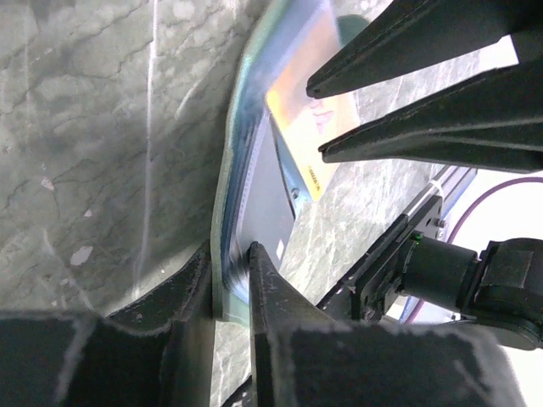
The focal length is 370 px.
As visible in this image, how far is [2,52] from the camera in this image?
0.10 m

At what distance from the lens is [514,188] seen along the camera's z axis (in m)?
0.57

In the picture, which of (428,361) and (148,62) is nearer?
(428,361)

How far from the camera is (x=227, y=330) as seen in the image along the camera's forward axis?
0.20m

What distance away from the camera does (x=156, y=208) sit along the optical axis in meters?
0.15

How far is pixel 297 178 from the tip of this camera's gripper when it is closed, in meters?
0.07

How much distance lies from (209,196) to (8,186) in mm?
81

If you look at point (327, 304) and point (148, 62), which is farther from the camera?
point (327, 304)

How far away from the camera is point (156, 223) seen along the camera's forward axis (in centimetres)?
14.9

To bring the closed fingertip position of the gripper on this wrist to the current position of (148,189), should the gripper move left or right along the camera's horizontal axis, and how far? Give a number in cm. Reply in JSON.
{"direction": "left", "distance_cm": 3.4}

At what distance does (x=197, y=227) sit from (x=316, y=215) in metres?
0.10

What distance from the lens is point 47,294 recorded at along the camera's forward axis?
0.12 m

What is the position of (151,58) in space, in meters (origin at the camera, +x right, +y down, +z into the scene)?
(-0.044, -0.053, 0.130)

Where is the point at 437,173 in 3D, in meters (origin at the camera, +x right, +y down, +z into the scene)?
(0.195, -0.036, 0.443)

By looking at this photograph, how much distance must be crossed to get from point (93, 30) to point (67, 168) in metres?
0.04

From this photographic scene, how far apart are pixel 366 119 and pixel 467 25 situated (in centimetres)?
14.6

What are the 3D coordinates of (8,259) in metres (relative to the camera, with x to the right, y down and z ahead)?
(-0.082, 0.017, 0.108)

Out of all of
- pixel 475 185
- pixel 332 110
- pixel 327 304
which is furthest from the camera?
pixel 475 185

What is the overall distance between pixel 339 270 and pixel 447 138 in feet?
0.61

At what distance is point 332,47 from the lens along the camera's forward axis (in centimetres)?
20.1

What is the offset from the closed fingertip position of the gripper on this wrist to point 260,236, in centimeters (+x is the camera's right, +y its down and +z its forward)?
(1.0, -0.2, 3.0)

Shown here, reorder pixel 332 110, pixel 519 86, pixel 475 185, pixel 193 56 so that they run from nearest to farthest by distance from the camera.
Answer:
pixel 519 86, pixel 193 56, pixel 332 110, pixel 475 185

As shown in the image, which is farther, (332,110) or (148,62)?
(332,110)

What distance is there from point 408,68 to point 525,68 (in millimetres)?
57

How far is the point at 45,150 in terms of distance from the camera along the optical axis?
11.0 cm

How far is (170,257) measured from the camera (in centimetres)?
15.9

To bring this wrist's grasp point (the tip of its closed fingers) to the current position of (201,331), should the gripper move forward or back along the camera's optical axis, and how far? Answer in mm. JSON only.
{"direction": "back", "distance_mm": 60}
